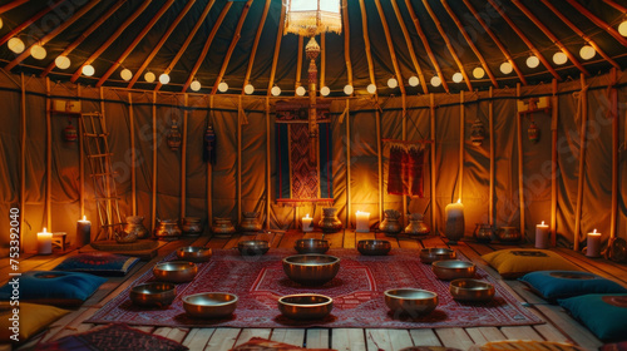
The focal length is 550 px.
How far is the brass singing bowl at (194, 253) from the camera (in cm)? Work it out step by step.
Edges: (176, 253), (212, 254)
Real span ≈ 29.2 cm
Span in the image = √((212 − 176)² + (254 − 253)²) = 36 px
Distance from the camera = focal length × real span ÷ span in the image = 550 × 29.2 ÷ 36 = 446.1 cm
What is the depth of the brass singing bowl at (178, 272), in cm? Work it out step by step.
Edges: (152, 272), (197, 272)
Real span ≈ 30.5 cm
Span in the image = 197 − 152 = 45 px
Distance from the camera = focal length × real span ÷ span in the image = 550 × 30.5 ÷ 45 = 372.8 cm
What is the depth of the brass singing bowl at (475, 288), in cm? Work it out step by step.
Edges: (449, 290), (495, 290)
Real span ≈ 26.9 cm
Span in the image = 495 − 449 = 46 px
Distance from the camera = focal length × real span ÷ span in the image = 550 × 26.9 ÷ 46 = 321.6 cm
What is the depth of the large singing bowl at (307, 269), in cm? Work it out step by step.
Edges: (282, 267), (340, 267)
Real span ≈ 37.2 cm
Span in the image = 340 − 282 = 58 px
Distance from the camera = focal length × real span ÷ span in the image = 550 × 37.2 ÷ 58 = 352.8 cm
